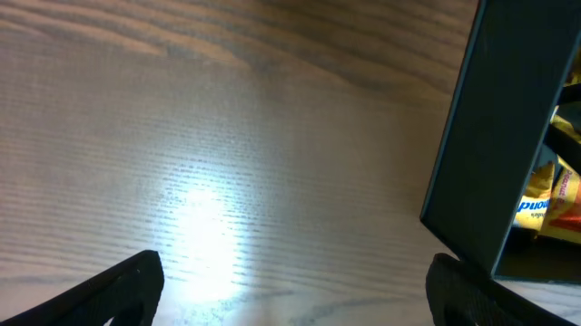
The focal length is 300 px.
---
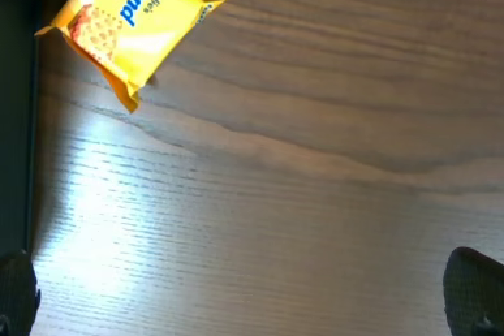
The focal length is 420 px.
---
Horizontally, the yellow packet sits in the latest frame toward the left.
